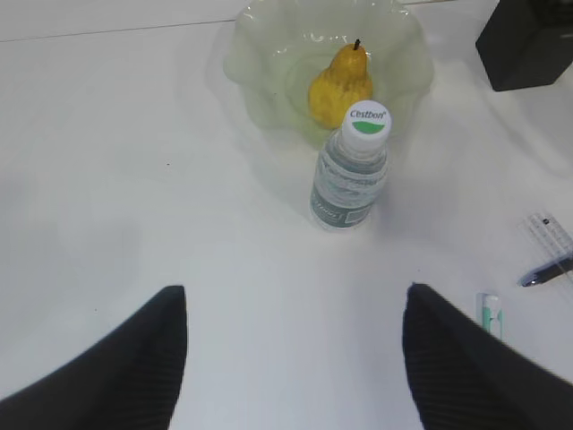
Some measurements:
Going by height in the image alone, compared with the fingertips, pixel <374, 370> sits lower.
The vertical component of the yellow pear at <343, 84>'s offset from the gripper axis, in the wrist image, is 2.3 cm up.
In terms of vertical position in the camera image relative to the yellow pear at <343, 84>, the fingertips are further down.
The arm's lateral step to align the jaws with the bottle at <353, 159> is 4.5 cm to the right.
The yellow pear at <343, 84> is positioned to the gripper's right.
